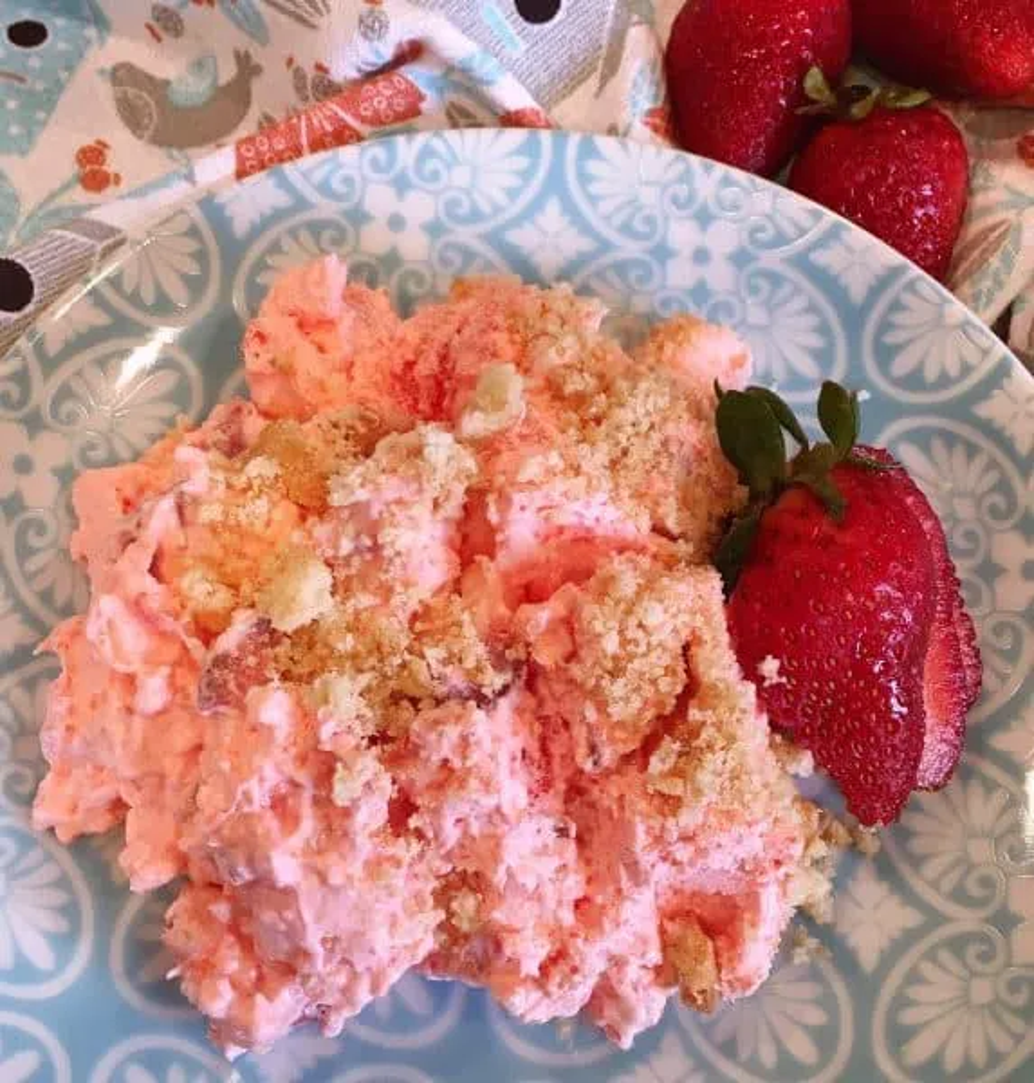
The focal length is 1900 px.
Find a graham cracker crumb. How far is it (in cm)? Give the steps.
Location: (693, 966)
Endpoints: (683, 921), (706, 1011)
Apparent span = √((706 − 683)² + (1011 − 921)²) = 93 px
Real span ≈ 1.3 cm
Depth = focal length × real span ÷ apparent span = 1900 × 1.3 ÷ 93 = 26.6 cm
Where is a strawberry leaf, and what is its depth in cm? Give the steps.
Location: (751, 443)
Endpoints: (733, 392), (771, 493)
Apparent span = √((771 − 733)² + (493 − 392)²) = 108 px
Real span ≈ 1.5 cm
Depth = focal length × real span ÷ apparent span = 1900 × 1.5 ÷ 108 = 26.4 cm
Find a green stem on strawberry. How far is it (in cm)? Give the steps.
Location: (771, 462)
Endpoints: (715, 564), (832, 381)
Apparent span = √((832 − 715)² + (564 − 381)²) = 217 px
Real span ≈ 3.0 cm
Depth = focal length × real span ÷ apparent span = 1900 × 3.0 ÷ 217 = 26.3 cm
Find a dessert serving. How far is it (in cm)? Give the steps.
Location: (497, 661)
Endpoints: (49, 704), (966, 618)
Apparent span = √((966 − 49)² + (704 − 618)²) = 921 px
Real span ≈ 12.5 cm
Depth = focal length × real span ÷ apparent span = 1900 × 12.5 ÷ 921 = 25.8 cm
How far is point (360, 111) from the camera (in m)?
0.315
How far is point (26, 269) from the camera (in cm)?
30.9
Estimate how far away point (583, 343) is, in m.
0.274
